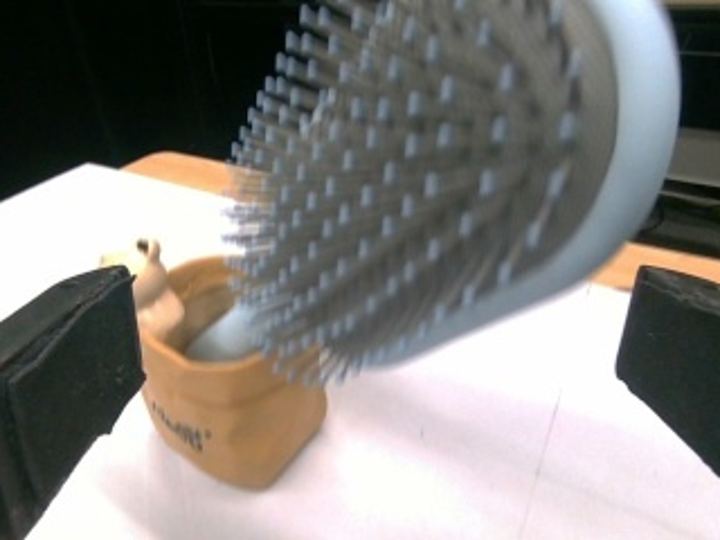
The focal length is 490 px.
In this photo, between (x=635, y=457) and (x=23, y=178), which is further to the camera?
(x=23, y=178)

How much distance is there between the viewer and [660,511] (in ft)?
0.67

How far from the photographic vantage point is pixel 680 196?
1794mm

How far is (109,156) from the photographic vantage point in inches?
51.68

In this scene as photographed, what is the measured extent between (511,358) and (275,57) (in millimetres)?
1226

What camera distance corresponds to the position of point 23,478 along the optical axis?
5.8cm

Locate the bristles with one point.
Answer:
[446, 169]

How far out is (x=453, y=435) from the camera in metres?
0.23

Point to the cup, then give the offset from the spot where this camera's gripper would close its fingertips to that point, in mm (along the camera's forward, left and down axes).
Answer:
(232,415), offset (69, 51, 48)

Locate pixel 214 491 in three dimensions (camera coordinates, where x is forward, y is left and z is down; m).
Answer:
(0.211, 0.064, 0.097)

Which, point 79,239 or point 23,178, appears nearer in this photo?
point 79,239

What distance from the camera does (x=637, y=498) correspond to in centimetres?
20.7

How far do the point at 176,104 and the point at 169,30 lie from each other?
20.7 cm

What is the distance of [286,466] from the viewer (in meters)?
0.22

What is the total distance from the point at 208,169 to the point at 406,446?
0.42 m

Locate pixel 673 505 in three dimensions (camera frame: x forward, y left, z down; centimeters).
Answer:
(20.5, -12.8, 9.6)

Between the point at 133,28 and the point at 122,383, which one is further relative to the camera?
the point at 133,28

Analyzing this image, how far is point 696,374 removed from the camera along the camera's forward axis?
78 mm
